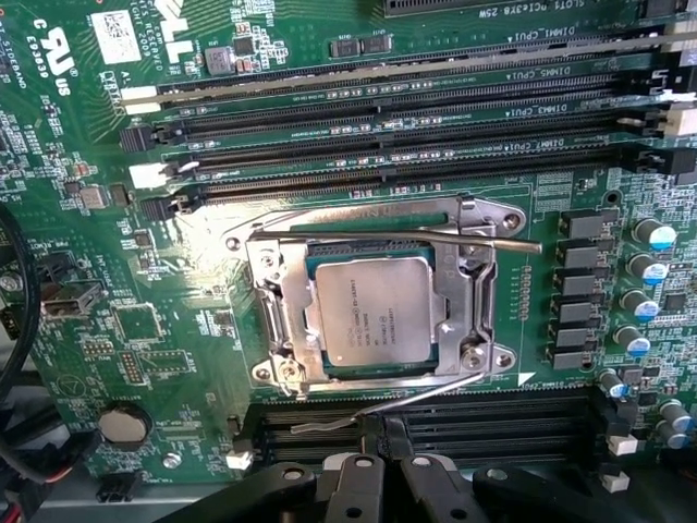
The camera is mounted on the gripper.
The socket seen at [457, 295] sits 0.149 metres from the camera.
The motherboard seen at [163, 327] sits 0.168 metres from the camera.
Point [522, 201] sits 0.140 metres from the camera.
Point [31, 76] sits 0.131 metres from the camera.
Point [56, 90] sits 0.133 metres from the camera.
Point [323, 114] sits 0.130 metres from the camera.
